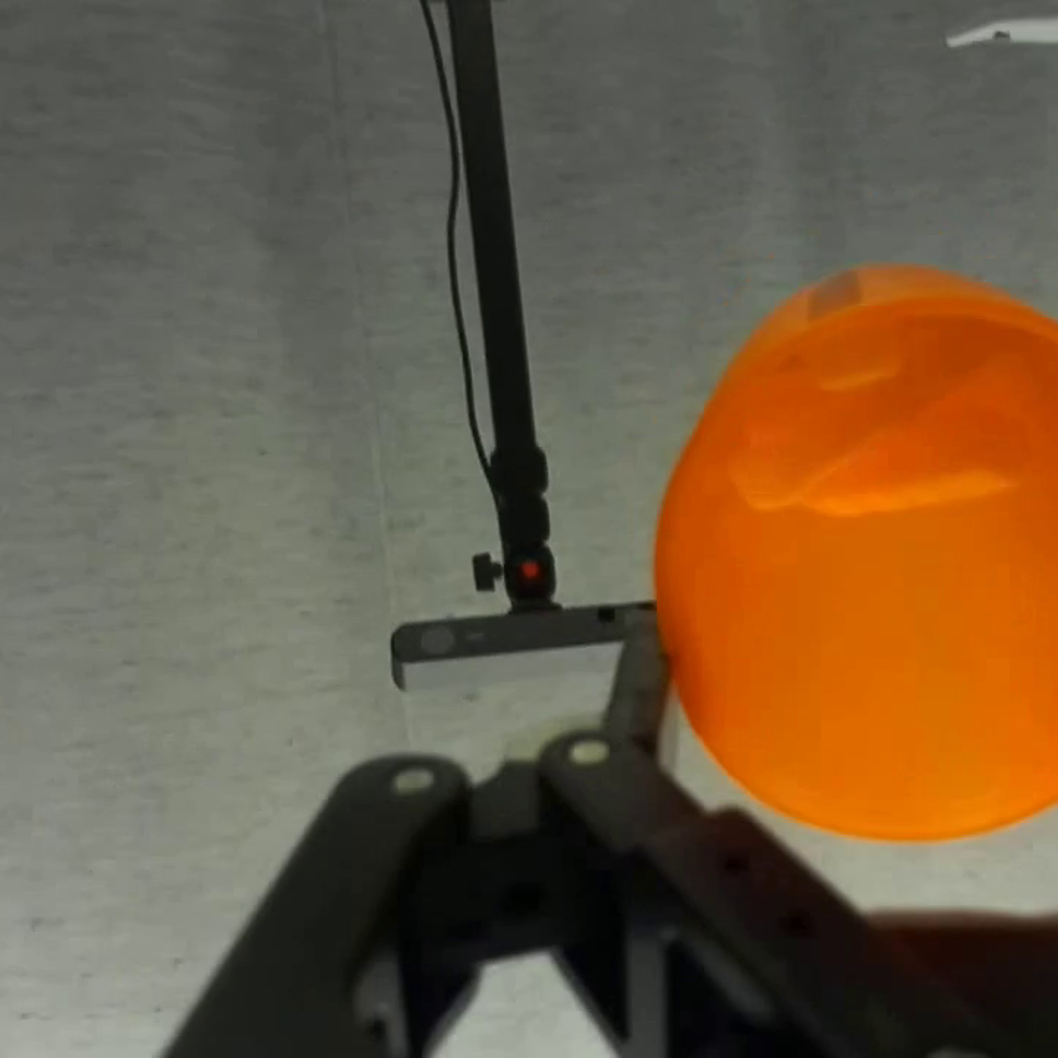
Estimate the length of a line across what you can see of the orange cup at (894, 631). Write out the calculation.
Actual span: about 8.3 cm
Edge pixels: (798, 820), (1054, 320)
Span in pixels = sqrt((1054 - 798)^2 + (820 - 320)^2) = 562 px
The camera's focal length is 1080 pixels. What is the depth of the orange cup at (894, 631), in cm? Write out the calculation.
Distance = focal length * actual span / span in pixels = 1080 * 8.3 / 562 = 16.0 cm
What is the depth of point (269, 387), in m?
1.00
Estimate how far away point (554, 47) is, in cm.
102.2
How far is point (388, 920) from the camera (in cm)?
9.4
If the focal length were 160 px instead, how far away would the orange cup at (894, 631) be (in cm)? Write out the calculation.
Distance = focal length * actual span / span in pixels = 160 * 8.3 / 562 = 2.4 cm
